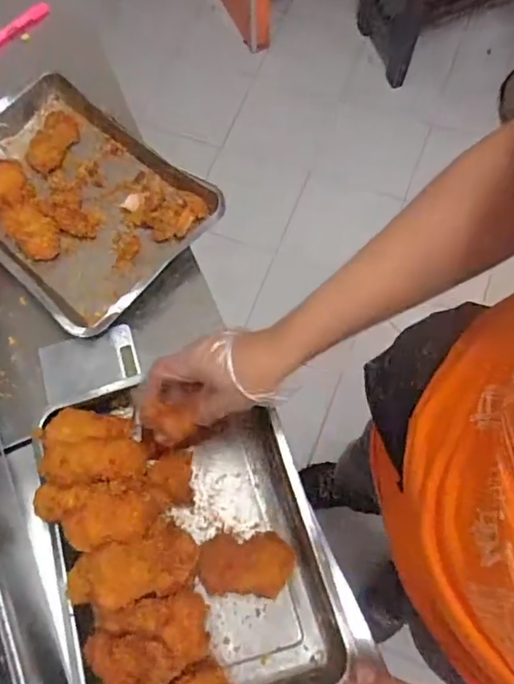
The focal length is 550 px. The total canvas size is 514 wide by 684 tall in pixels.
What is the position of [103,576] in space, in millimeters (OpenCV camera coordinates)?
(-159, 242, 551)

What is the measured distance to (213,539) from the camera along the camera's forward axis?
626mm

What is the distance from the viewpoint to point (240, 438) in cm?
68.6

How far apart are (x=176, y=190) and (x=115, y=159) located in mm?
107

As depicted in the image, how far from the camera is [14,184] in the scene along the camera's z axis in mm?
809

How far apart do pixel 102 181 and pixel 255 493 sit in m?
0.50

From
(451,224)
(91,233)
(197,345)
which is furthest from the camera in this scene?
(91,233)

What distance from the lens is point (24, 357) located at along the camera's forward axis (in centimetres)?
72.4

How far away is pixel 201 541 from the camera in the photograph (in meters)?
0.65

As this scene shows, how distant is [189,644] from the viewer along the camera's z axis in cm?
54.9

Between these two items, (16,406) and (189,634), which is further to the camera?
(16,406)

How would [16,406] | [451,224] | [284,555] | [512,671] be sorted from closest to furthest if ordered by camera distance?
[512,671]
[451,224]
[284,555]
[16,406]

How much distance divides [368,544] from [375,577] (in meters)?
0.07

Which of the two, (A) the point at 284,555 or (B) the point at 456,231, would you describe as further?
(A) the point at 284,555

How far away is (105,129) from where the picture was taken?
2.683 ft

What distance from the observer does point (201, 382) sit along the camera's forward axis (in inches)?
21.46

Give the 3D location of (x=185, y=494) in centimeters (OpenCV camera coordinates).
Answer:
(-8.6, 18.2, 64.5)

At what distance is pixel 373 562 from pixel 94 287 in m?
0.96

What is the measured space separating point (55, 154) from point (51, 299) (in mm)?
254

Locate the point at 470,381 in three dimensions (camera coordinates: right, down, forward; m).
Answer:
(0.157, 0.030, 0.419)

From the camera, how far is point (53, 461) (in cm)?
59.7

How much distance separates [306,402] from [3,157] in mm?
894
